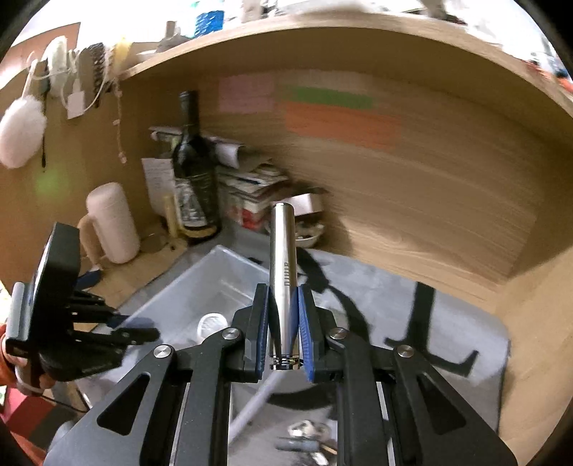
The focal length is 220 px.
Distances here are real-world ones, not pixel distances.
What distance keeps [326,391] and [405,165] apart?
1.150ft

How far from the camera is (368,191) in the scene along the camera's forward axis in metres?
0.370

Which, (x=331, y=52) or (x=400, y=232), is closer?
(x=331, y=52)

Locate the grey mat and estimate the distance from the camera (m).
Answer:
(448, 323), 0.263 m

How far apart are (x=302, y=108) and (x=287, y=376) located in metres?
0.421

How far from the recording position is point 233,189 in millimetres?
370

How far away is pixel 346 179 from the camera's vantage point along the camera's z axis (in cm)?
38.2

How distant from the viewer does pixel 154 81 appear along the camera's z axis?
1.061 feet

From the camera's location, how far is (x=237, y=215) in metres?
0.406

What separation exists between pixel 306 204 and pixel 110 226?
35.7cm

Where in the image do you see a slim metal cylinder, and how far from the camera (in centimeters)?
[283,272], 12.4 centimeters

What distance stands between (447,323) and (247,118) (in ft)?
1.778

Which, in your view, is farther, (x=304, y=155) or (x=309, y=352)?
(x=304, y=155)

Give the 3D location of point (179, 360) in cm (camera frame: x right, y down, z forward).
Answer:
(-3.6, 4.3, 6.4)

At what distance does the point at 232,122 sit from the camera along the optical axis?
1.440 feet

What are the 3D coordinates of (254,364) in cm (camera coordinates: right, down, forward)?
(-0.9, 4.2, 6.5)

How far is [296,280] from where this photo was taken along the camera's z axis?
124 mm

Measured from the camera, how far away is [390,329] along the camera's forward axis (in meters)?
0.273

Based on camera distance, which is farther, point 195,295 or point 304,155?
point 304,155
